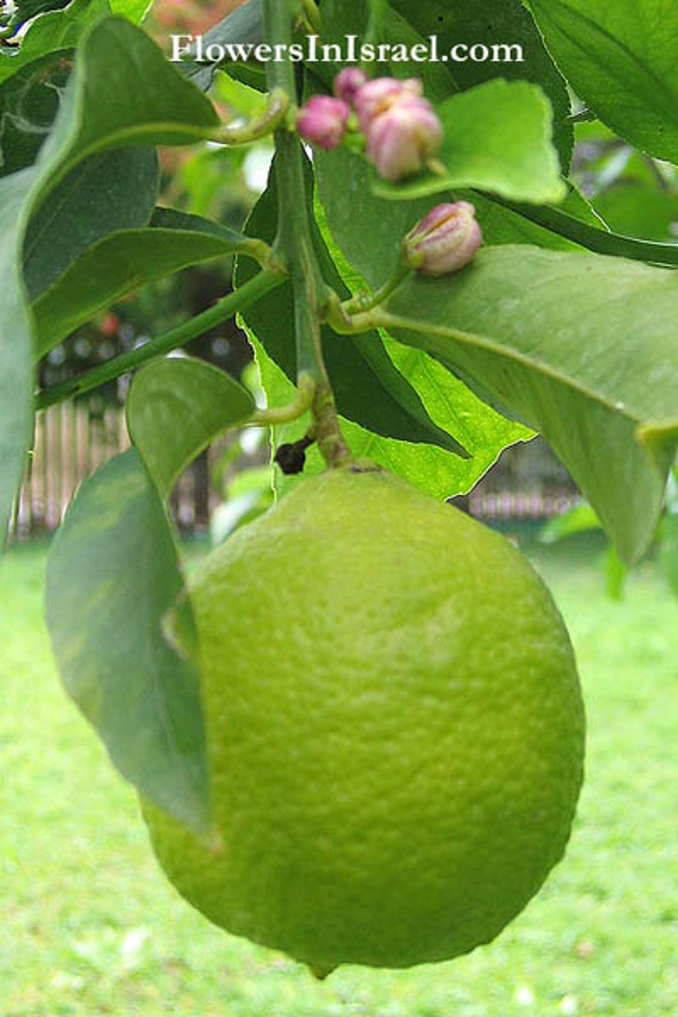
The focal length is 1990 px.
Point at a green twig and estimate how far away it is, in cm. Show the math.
Pixel: (163, 341)
Opposite edges: (36, 407), (283, 277)
Apparent span = √((283 - 36)² + (407 - 277)²) = 279 px
Physical span ≈ 5.6 cm
Distance = focal length × physical span / apparent span = 1990 × 5.6 / 279 = 39.9 cm
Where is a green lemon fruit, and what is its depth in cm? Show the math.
Pixel: (378, 729)
Opposite edges: (368, 963), (385, 475)
Apparent span = √((385 - 368)² + (963 - 475)²) = 488 px
Physical span ≈ 8.7 cm
Distance = focal length × physical span / apparent span = 1990 × 8.7 / 488 = 35.5 cm
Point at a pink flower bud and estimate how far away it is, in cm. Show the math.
Pixel: (404, 138)
Opposite edges: (382, 175), (426, 100)
Apparent span = √((426 - 382)² + (175 - 100)²) = 87 px
Physical span ≈ 1.5 cm
Distance = focal length × physical span / apparent span = 1990 × 1.5 / 87 = 34.3 cm
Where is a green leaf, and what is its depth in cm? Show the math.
Pixel: (129, 636)
Opposite edges: (95, 473), (194, 829)
Apparent span = √((194 - 95)² + (829 - 473)²) = 370 px
Physical span ≈ 6.0 cm
Distance = focal length × physical span / apparent span = 1990 × 6.0 / 370 = 32.3 cm
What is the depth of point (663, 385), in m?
0.342
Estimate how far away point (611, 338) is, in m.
0.356
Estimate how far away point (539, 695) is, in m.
0.365
